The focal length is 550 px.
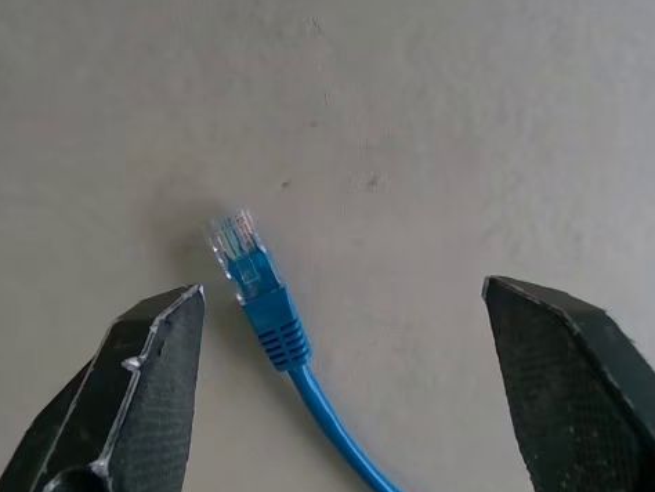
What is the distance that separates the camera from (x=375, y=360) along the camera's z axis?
0.153m

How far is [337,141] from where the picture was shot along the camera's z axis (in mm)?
141

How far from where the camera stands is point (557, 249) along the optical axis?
165 mm

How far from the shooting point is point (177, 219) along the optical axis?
0.132m

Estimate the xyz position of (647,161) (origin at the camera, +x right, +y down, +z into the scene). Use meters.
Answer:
(0.097, -0.026, 0.170)

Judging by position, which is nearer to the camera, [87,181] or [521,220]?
[87,181]

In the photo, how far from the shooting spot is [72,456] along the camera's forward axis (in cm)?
5.9

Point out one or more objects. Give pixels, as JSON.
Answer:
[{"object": "blue cable", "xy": [277, 319]}]

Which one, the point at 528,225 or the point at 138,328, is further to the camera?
the point at 528,225

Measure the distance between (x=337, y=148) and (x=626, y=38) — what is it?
9.3 cm

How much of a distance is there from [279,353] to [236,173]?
0.160 ft

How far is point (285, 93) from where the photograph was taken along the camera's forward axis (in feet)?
0.442

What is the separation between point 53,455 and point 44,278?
76 millimetres

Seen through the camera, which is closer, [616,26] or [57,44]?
[57,44]

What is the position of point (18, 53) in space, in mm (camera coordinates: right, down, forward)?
(-68, -43, 115)

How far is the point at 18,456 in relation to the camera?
60mm

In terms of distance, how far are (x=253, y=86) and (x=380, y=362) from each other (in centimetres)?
8.2

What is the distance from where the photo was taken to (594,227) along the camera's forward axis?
0.168 m
